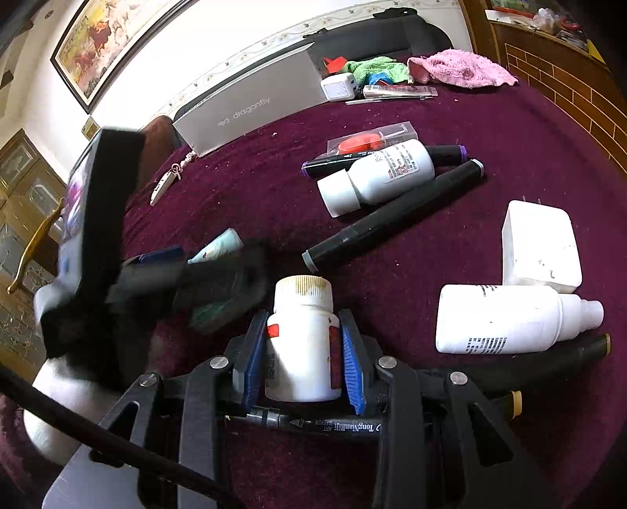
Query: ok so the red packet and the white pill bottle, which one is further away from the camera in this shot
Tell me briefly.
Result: The red packet.
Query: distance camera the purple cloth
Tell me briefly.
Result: About 9.0in from the camera.
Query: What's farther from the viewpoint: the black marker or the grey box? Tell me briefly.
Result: The grey box, I'd say.
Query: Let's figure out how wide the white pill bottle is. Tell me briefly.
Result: 1.2in wide.
